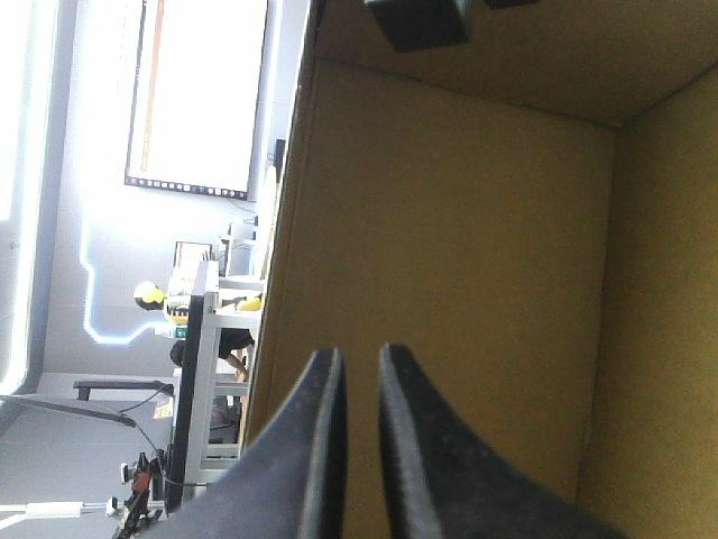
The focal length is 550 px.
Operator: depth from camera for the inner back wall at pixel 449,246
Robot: It's roughly 0.271 metres from the lens.
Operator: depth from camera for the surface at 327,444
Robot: It's roughly 0.082 metres from the lens.
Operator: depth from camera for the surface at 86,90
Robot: It's roughly 4.047 metres from the lens.
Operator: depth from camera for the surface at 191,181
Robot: It's roughly 4.226 metres from the lens.
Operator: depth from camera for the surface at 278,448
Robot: It's roughly 0.079 metres from the lens.
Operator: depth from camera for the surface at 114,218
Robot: It's roughly 4.260 metres from the lens.
